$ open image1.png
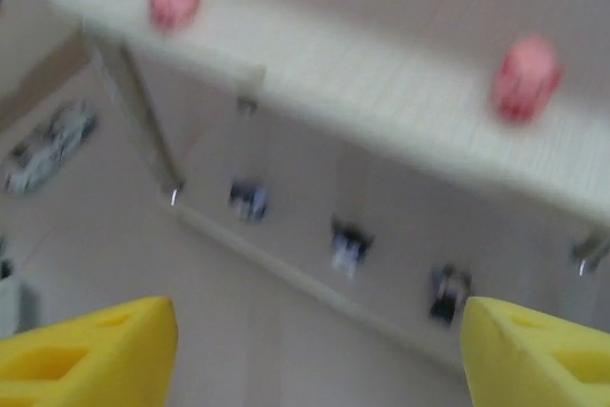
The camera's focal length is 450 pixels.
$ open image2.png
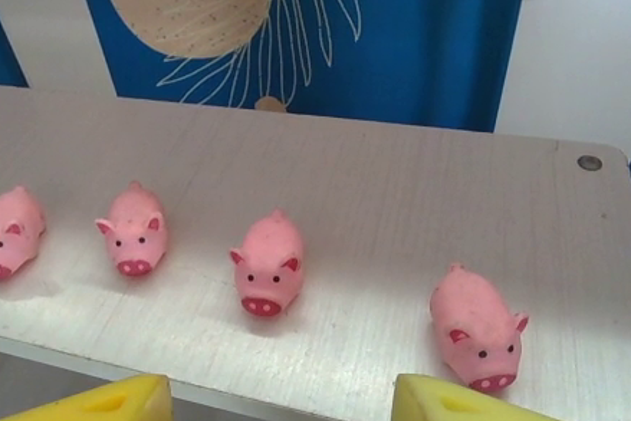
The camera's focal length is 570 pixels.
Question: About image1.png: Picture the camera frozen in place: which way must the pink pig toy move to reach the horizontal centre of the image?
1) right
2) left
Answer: 2) left

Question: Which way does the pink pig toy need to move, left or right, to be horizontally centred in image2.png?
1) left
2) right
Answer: 1) left

